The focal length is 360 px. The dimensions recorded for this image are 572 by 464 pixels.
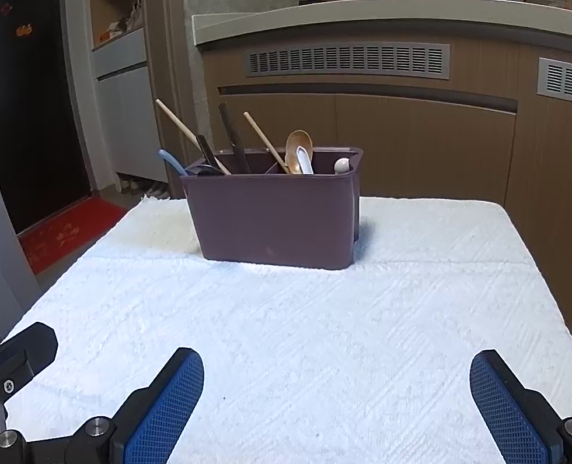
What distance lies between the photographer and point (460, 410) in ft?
0.678

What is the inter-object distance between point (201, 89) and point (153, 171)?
2.979 ft

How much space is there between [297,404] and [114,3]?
2.546m

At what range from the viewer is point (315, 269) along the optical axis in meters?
0.381

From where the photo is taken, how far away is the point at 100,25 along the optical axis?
1815 mm

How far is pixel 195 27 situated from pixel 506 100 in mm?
951

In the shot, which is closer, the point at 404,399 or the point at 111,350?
the point at 404,399

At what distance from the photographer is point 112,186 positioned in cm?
233.2

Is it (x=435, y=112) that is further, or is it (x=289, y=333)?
(x=435, y=112)

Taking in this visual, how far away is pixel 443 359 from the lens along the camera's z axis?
250 mm

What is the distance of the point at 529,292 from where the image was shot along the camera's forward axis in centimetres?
29.5

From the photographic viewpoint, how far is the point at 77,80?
189.5cm

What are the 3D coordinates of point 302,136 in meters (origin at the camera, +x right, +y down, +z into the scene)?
(0.016, -0.107, 0.392)

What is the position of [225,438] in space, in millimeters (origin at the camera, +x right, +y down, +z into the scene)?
(-46, 140, 217)

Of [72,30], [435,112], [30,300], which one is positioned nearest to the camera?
[435,112]

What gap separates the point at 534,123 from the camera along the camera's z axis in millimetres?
586

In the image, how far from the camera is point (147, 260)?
439 millimetres

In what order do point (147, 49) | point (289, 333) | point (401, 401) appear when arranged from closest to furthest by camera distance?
1. point (401, 401)
2. point (289, 333)
3. point (147, 49)

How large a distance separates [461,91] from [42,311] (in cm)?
83.9

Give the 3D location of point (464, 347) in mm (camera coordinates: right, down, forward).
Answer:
(144, 94, 257)

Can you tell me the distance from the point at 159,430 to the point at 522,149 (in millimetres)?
796

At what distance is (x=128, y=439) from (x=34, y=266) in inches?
78.11

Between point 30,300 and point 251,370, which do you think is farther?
point 30,300
